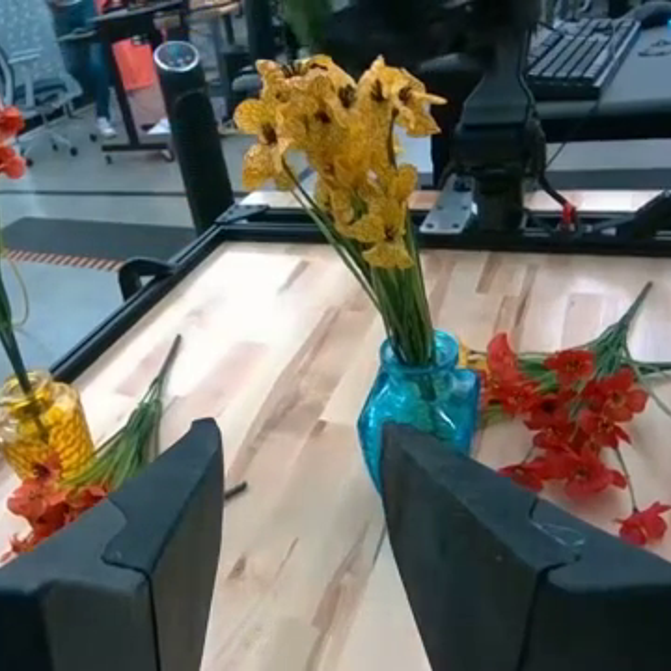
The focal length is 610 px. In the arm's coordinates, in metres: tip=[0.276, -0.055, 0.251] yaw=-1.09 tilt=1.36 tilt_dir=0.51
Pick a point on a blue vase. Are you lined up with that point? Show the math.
Blue vase: pixel (422, 397)
Where the gripper would land, going straight down: below the image
Error right in the image ≈ 0.073 m
Error up in the image ≈ 0.204 m
Image right, in the arm's axes = (cos(yaw), sin(yaw)) = (cos(-1.09), sin(-1.09)) = (0.462, -0.887)
Image up, in the arm's axes = (-sin(yaw), cos(yaw)) = (0.887, 0.462)
Move = error right × image right + error up × image up = 0.073 × (0.462, -0.887) + 0.204 × (0.887, 0.462) = (0.215, 0.029) m
New position = tip + move = (0.276, -0.055) + (0.215, 0.029) = (0.491, -0.026) m
Distance to move = √(0.215² + 0.029²) = 0.217 m
Lined up (within 0.02 m)? 0.217 ≥ 0.02, so no
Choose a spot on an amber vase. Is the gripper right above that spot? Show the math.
Amber vase: pixel (41, 437)
Where the gripper would land, going straight down: below the image
Error right in the image ≈ -0.197 m
Error up in the image ≈ 0.266 m
Image right, in the arm's axes = (cos(yaw), sin(yaw)) = (cos(-1.09), sin(-1.09)) = (0.462, -0.887)
Image up, in the arm's axes = (-sin(yaw), cos(yaw)) = (0.887, 0.462)
Move = error right × image right + error up × image up = -0.197 × (0.462, -0.887) + 0.266 × (0.887, 0.462) = (0.145, 0.298) m
New position = tip + move = (0.276, -0.055) + (0.145, 0.298) = (0.421, 0.243) m
Distance to move = √(0.145² + 0.298²) = 0.331 m
Lined up (within 0.02 m)? 0.331 ≥ 0.02, so no
